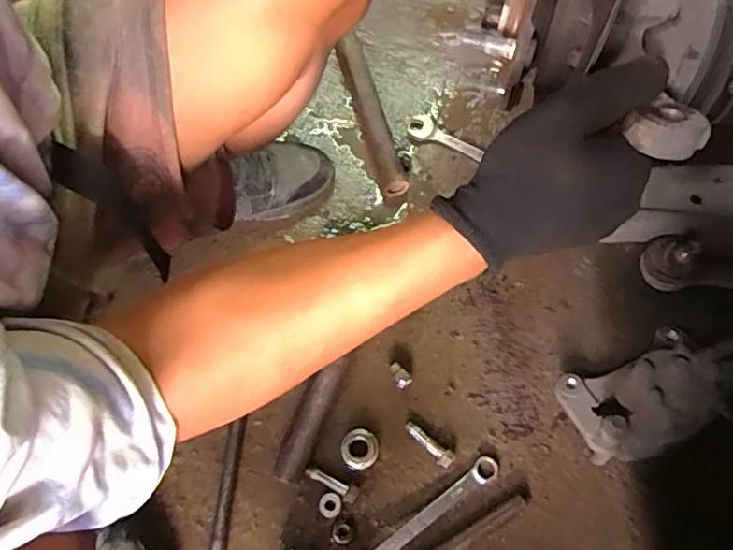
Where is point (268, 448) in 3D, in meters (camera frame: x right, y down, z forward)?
(-0.107, 0.190, 0.626)

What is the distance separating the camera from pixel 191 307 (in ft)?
1.06

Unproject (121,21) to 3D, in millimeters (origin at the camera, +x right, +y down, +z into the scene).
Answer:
(-157, -162, 367)

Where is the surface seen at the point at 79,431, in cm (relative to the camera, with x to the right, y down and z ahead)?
(-12.8, 7.0, 25.4)

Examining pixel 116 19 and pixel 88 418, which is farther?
pixel 116 19

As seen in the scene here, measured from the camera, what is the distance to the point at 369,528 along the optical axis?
0.60 m

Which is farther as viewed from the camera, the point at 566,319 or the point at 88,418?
the point at 566,319

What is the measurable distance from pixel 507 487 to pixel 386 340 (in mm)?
206

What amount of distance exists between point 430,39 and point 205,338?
2.169 ft

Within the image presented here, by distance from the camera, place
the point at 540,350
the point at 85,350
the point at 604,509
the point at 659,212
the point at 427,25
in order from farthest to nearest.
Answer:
the point at 427,25 > the point at 540,350 > the point at 604,509 > the point at 659,212 > the point at 85,350

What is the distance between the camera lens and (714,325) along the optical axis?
0.66 metres

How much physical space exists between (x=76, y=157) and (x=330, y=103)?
47.9cm

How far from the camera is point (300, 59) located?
0.39 metres

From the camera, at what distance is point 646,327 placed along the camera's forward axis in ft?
2.18

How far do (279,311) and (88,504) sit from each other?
0.13 metres

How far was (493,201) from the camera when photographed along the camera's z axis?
31.2 cm

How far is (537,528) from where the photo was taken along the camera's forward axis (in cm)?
60.0

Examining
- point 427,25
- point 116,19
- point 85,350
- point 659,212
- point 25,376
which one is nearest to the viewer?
point 25,376

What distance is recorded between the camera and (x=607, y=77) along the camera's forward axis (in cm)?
30.1

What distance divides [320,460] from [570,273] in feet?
1.20

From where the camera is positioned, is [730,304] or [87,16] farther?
[730,304]

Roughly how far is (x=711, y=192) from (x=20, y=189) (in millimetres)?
490

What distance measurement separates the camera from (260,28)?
36.3cm
